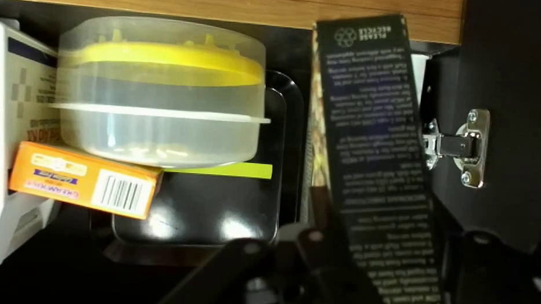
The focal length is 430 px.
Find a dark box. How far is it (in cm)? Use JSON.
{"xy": [381, 152], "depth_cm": 14.1}
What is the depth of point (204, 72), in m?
0.325
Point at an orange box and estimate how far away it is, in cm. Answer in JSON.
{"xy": [85, 180], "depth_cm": 33.9}
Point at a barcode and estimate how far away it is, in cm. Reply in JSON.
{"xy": [125, 193], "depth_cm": 34.8}
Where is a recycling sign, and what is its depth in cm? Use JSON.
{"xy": [345, 36], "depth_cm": 15.2}
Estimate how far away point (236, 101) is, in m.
0.348
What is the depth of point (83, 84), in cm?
32.5
